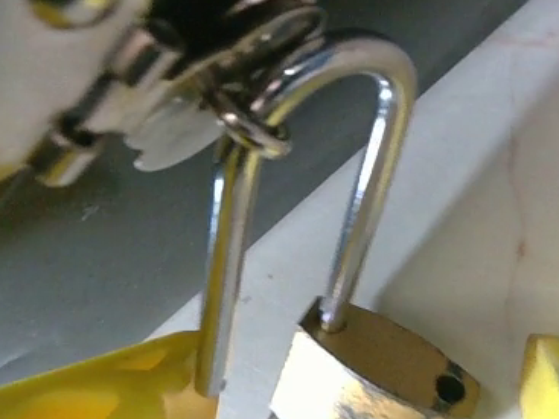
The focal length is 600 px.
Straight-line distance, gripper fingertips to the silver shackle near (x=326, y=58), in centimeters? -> 5.4
